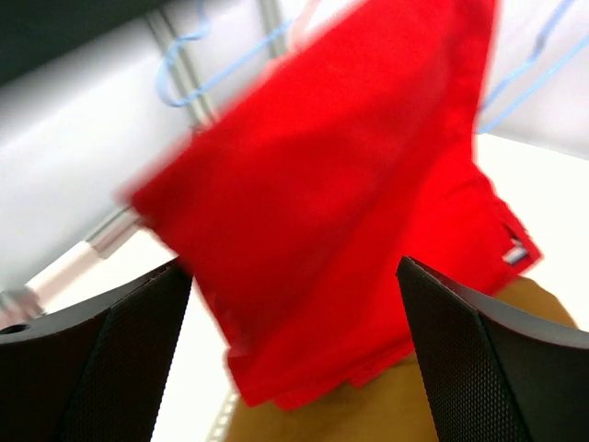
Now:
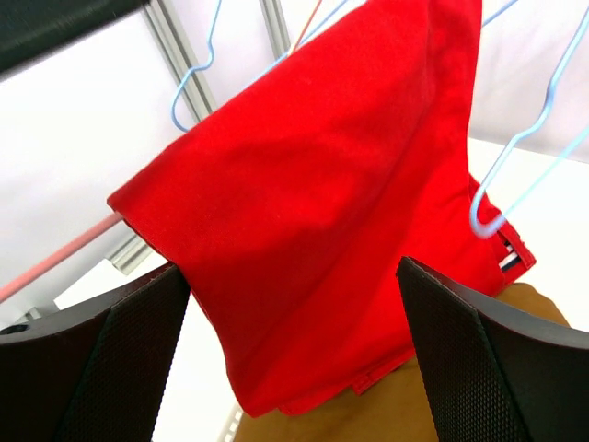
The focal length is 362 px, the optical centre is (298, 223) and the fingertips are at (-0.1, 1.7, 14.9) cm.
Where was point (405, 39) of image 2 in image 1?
[429, 25]
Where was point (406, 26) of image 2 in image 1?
[431, 12]
